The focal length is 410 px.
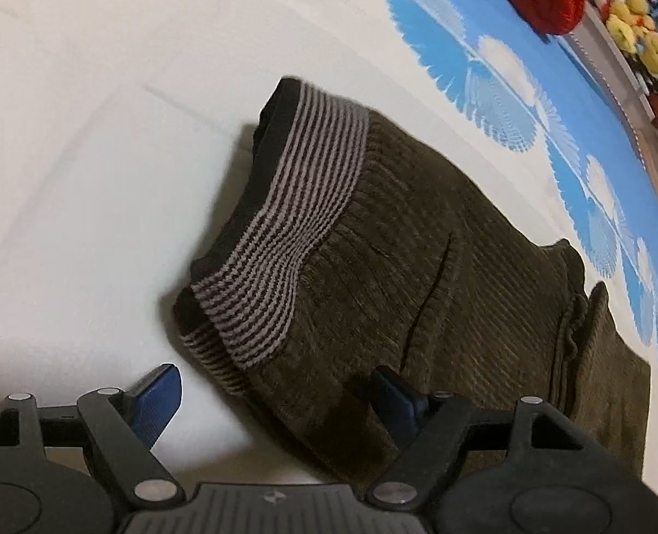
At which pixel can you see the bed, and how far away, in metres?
[15, 128], 0.144 metres

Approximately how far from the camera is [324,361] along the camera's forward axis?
6.84 inches

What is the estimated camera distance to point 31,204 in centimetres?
14.4

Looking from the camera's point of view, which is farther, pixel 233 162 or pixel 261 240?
pixel 233 162

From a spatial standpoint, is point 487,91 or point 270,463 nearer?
point 270,463

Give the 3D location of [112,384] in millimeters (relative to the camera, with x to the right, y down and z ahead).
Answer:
(-88, 49, 146)

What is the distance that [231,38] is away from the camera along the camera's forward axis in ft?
0.762

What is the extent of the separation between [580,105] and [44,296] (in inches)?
39.02

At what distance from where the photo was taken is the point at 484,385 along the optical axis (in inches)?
9.61

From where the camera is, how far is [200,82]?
0.692 ft

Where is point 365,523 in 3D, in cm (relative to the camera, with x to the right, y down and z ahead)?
(0.7, 3.9, 5.3)

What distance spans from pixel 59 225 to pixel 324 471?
0.559ft

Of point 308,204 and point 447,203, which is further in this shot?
point 447,203

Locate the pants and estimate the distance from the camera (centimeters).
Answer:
[425, 264], 21.6 centimeters

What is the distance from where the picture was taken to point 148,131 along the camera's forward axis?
18.6 cm

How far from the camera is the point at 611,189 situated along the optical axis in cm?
69.2

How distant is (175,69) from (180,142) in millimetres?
52

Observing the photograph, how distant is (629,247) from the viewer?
680 mm

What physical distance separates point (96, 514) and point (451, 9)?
0.617 m
